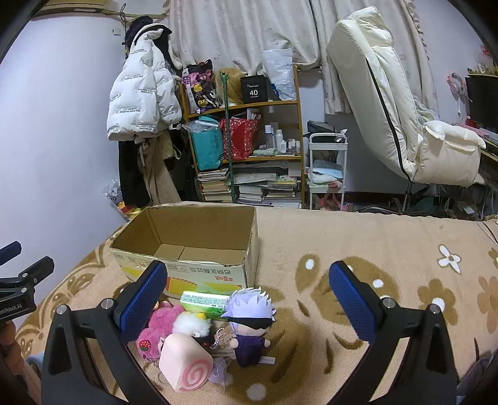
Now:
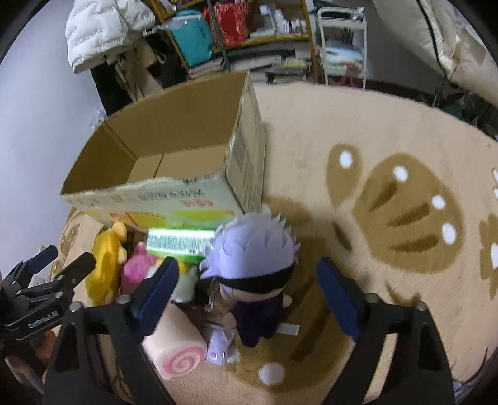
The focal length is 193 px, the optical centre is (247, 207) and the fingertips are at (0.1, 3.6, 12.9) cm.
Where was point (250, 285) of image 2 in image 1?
[248, 323]
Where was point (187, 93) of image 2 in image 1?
[214, 212]
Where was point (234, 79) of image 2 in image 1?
[248, 211]
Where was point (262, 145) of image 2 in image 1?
[256, 254]
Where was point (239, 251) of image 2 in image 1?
[244, 304]
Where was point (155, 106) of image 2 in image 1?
[190, 214]
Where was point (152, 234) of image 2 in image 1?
[186, 294]
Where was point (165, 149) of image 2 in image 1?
[187, 243]
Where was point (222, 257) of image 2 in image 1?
[234, 306]
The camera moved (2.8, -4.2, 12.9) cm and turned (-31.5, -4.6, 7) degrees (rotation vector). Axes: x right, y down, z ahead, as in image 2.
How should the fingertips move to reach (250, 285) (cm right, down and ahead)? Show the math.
Same point in image 1: (248, 323)
Lens distortion: too large to triangulate
Depth by eye ≈ 12.7 cm
Right of the camera ≈ 0.2 cm
Down from the camera ≈ 5.5 cm
From the fingertips = (right, down, depth) − fingertips = (0.2, 5.5, 12.7) − (0.1, 3.6, 12.9) = (0.1, 1.9, -0.2) cm
Between the fingers? maybe
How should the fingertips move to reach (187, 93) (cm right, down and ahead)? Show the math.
Same point in image 1: (214, 212)
Lens distortion: too large to triangulate
Depth by eye ≈ 19.2 cm
Right of the camera ≈ -7.2 cm
Down from the camera ≈ -13.5 cm
From the fingertips = (right, down, depth) − fingertips = (-7.2, -13.5, 19.2) − (0.1, 3.6, 12.9) = (-7.3, -17.1, 6.3) cm
Between the fingers? no
